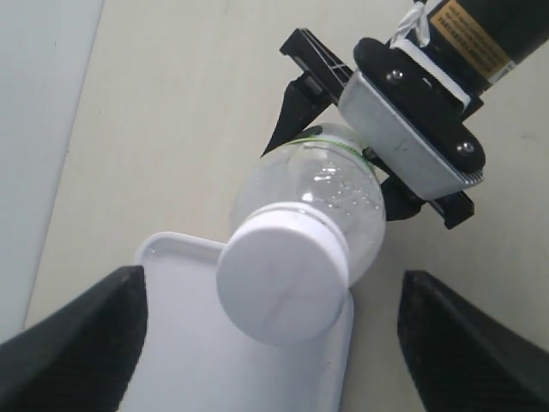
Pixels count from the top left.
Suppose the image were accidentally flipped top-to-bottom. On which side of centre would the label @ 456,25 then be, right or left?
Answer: right
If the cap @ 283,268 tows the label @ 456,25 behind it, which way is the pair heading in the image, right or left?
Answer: left
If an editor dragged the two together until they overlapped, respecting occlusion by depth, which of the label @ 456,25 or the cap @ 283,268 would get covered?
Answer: the label
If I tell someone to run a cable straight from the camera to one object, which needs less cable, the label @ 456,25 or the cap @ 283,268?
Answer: the cap
